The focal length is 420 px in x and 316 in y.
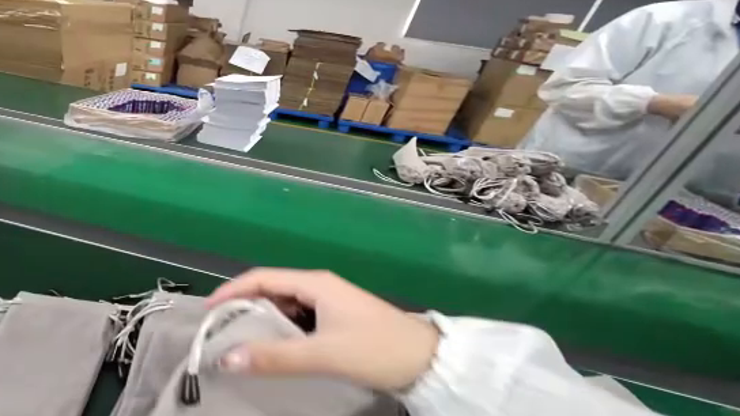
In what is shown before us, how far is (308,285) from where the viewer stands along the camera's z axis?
245mm

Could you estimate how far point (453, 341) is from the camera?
23.8cm

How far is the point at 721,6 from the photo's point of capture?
3.392 ft

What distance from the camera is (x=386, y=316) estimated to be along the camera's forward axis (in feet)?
0.803

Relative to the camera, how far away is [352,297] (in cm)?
24.6

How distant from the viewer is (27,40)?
34.00 inches

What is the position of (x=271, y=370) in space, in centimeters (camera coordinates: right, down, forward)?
(-4.9, 10.3, 22.1)

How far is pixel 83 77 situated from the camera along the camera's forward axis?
1042 millimetres

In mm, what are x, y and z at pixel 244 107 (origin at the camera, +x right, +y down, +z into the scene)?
(-219, -243, 738)

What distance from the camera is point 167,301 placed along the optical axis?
1.088 feet

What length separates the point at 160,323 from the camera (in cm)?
32.1
